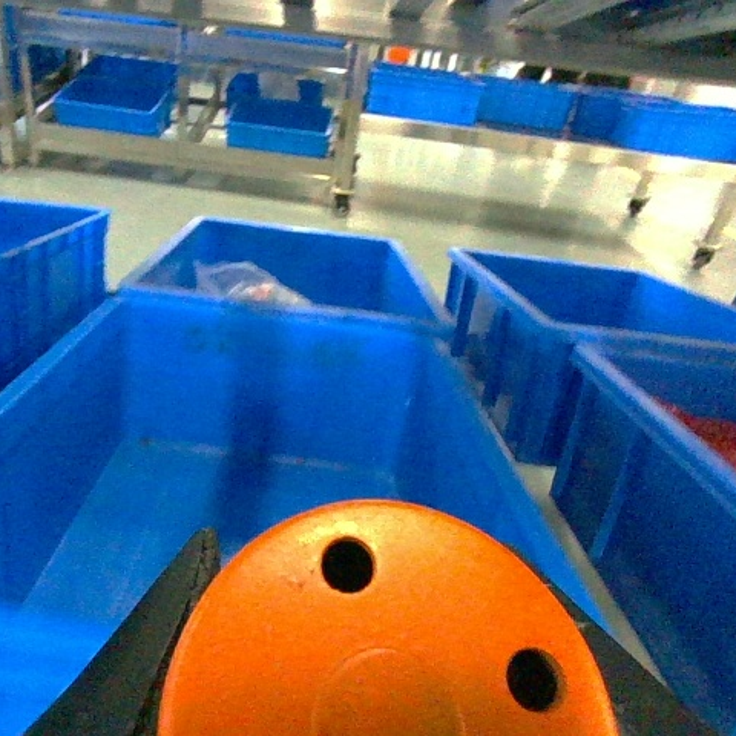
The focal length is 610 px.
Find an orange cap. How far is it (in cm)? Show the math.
Location: (391, 660)
Opposite edges: (190, 617), (571, 617)
Size in the image = 571 - 190 = 381 px
Actual size: about 4.0 cm
Depth = focal length * actual size / size in the image = 610 * 4.0 / 381 = 6.4 cm
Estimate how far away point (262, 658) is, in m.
0.061
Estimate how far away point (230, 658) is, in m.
0.061
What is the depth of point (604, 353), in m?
0.625
